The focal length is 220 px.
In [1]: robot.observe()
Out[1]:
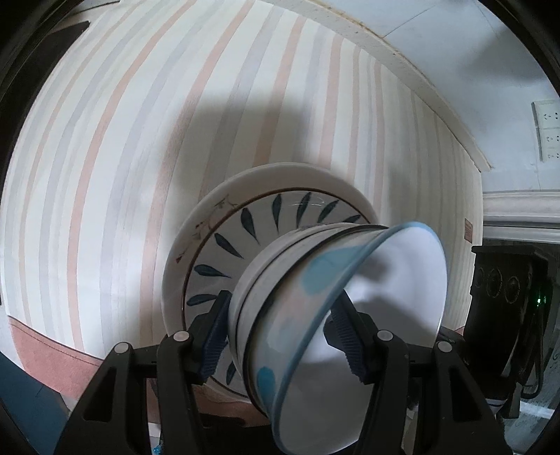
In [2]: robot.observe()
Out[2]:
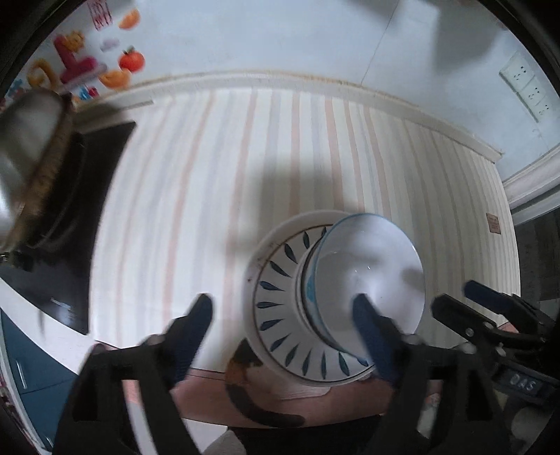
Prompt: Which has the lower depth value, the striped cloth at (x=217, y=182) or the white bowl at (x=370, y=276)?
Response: The white bowl.

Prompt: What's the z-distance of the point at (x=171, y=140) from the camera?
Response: 306 millimeters.

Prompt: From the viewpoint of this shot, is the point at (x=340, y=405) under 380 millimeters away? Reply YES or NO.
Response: YES.

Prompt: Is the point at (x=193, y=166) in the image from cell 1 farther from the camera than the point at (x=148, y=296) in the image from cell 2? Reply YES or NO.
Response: NO.

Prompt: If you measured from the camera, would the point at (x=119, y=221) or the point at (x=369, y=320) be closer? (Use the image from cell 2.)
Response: The point at (x=369, y=320).

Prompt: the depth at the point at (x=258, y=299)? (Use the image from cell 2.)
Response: 216 millimeters.

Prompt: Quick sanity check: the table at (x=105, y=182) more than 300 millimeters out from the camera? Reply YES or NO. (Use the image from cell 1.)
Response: NO.

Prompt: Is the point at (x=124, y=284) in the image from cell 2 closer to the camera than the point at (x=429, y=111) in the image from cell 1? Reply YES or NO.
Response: YES.

